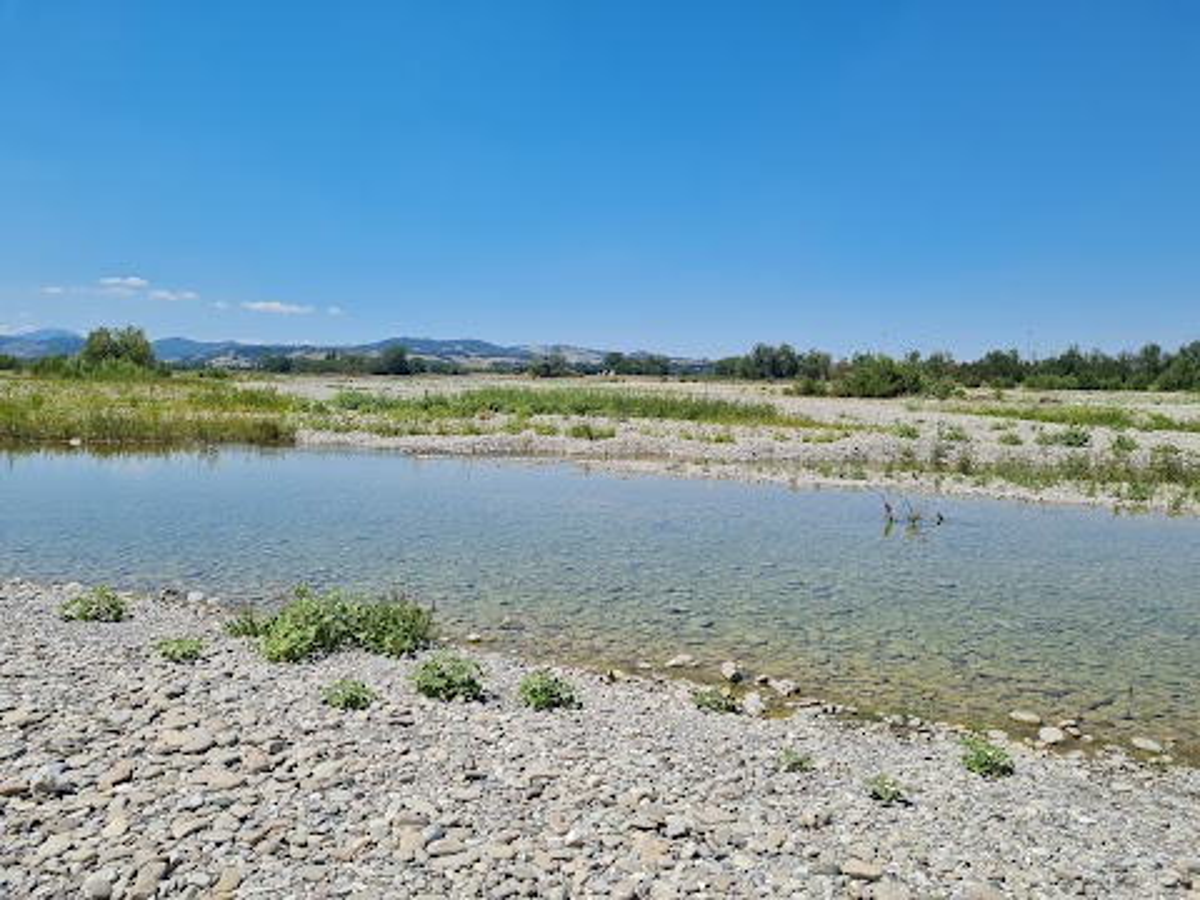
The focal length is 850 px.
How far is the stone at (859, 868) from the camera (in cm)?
587.7
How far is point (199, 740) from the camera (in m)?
7.430
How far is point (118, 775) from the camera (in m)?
6.758
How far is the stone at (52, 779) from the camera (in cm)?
653.1
